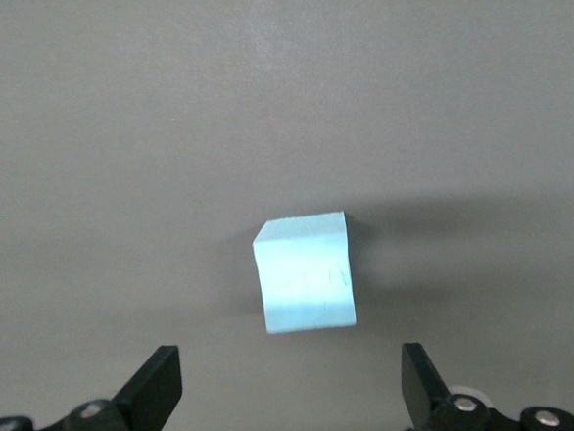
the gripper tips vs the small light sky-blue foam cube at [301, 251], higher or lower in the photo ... lower
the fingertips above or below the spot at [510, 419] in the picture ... above
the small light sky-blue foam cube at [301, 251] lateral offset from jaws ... 0.1 cm to the right
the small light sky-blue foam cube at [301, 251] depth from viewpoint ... 22.5 cm
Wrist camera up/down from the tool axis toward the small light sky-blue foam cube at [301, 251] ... up
